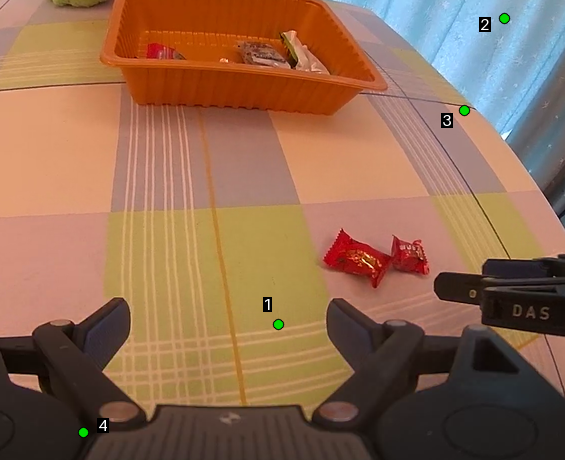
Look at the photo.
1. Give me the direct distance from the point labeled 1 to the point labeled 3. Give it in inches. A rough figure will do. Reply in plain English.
The point labeled 3 lies at a distance from the point labeled 1 of about 19 inches.
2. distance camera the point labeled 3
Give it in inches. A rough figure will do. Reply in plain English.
The point labeled 3 appears at a camera distance of 20 inches.
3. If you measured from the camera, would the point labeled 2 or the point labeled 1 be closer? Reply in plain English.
Depth-wise, of the point labeled 2 and the point labeled 1, the nearer is the point labeled 1.
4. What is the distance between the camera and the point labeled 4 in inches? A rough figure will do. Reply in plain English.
Relative to the camera, the point labeled 4 sits at a depth of 2 inches.
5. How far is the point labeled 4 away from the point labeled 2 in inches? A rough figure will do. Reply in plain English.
The straight-line distance between the point labeled 4 and the point labeled 2 is 44 inches.
